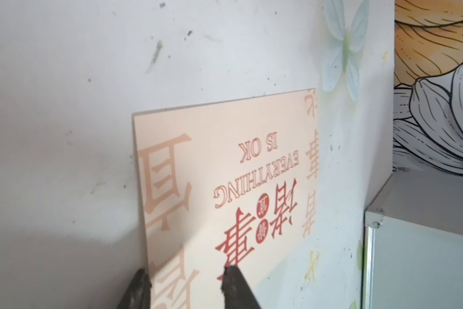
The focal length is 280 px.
1. How do I get my jaws over to the cream card at pixel (228, 160)? Need all three directions. Report lengths in meters. Tell me briefly.
About 0.017 m right, 0.017 m up and 0.045 m forward.
